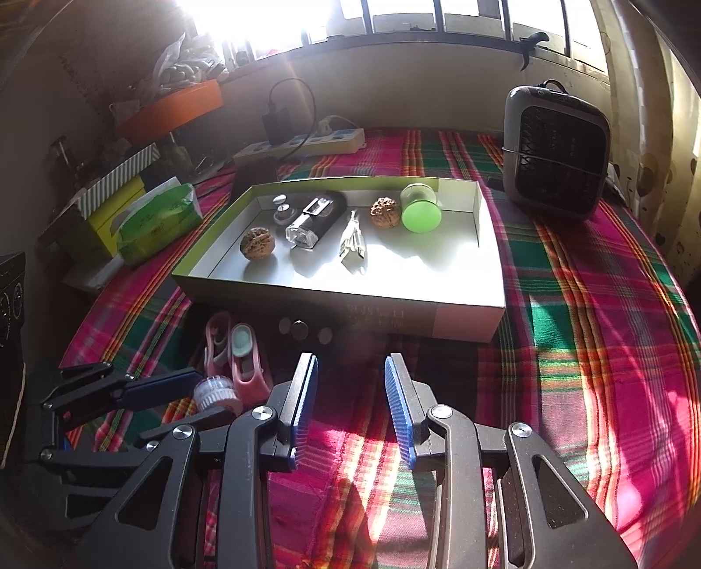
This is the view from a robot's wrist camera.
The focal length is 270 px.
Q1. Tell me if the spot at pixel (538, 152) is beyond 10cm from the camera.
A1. Yes.

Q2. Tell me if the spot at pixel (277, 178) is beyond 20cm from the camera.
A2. Yes.

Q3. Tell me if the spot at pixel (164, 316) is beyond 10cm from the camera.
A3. Yes.

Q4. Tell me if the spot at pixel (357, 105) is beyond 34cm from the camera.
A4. Yes.

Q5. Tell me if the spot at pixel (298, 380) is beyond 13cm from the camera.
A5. No.

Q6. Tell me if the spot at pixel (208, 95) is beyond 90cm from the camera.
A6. No.

